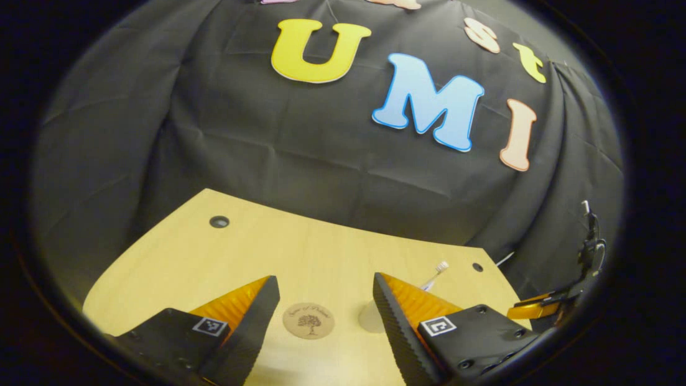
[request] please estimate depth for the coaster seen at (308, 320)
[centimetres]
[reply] 31.2 centimetres.
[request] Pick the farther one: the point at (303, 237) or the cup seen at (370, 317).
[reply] The point at (303, 237).
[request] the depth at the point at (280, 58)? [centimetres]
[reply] 58.6 centimetres.
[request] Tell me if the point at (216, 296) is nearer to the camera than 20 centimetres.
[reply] No.
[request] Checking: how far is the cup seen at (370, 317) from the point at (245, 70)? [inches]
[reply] 38.5 inches.
